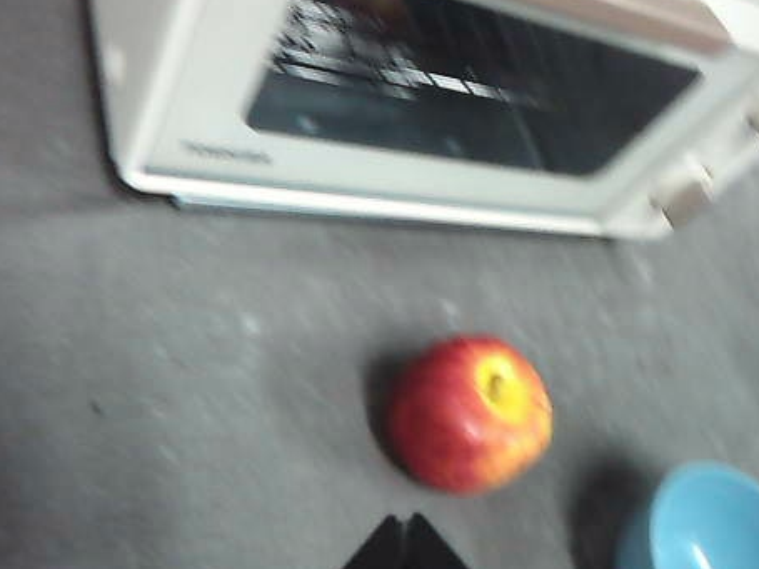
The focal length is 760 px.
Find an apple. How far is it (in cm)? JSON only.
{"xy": [469, 414], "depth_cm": 33.7}
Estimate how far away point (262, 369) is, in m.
0.363
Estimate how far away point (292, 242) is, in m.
0.412
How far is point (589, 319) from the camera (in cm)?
50.2
